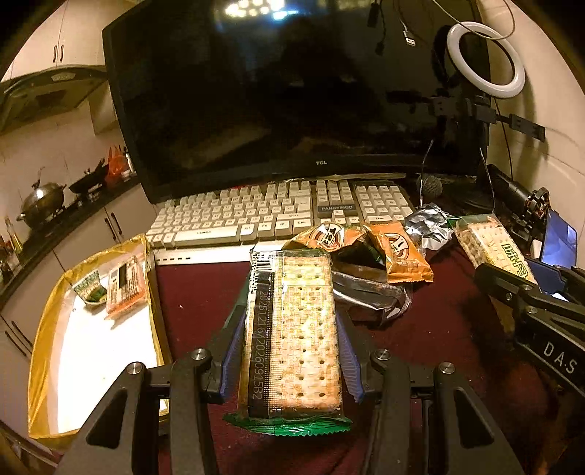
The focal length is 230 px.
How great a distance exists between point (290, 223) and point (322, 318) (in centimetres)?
20.5

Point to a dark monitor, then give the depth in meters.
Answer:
[278, 91], 0.283 meters

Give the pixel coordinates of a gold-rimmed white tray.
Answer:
[91, 347]

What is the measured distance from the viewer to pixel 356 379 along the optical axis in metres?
0.07

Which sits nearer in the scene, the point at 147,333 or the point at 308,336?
the point at 308,336

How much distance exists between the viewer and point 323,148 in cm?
34.3

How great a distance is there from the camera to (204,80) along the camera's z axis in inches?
10.40

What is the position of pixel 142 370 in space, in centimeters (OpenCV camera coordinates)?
(-5.5, 4.4, 6.2)

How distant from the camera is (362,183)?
34.9 cm

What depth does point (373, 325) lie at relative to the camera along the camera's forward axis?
0.17 meters

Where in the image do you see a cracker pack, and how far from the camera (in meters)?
(296, 333), 0.102 meters

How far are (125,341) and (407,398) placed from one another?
252 mm

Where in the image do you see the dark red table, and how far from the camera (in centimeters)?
(197,307), 22.1 centimeters

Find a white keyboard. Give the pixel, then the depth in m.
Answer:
[278, 212], 0.314 m

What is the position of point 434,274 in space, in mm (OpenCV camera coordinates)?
(159, 26, 209)

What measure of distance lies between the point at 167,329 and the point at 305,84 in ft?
1.24

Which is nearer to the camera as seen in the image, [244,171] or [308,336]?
[308,336]

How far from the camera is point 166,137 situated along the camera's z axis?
0.32m

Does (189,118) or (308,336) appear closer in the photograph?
(308,336)

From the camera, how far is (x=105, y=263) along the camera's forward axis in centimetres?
27.3

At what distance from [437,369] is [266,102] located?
37.4 cm

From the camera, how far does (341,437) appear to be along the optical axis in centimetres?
10.3
